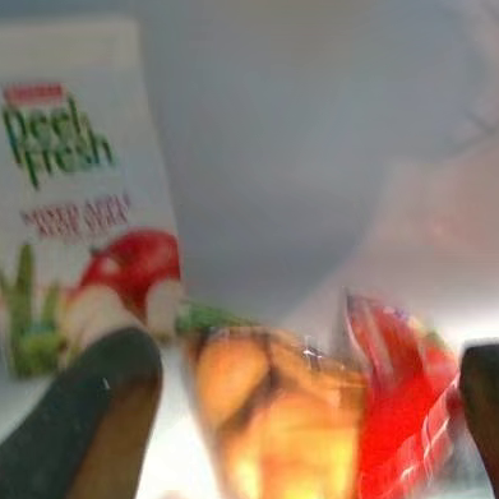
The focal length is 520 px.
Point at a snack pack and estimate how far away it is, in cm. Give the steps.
Location: (328, 446)
Edge pixels: (212, 450), (444, 401)
Span in pixels = sqrt((444 - 212)**2 + (450 - 401)**2) = 237 px
True span ~ 6.4 cm
Distance from the camera = focal length * true span / span in pixels = 520 * 6.4 / 237 = 14.0 cm
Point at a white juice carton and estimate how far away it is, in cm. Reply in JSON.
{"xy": [42, 105], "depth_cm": 16.3}
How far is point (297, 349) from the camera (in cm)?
15.9
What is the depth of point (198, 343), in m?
0.168
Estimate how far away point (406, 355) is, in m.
0.148
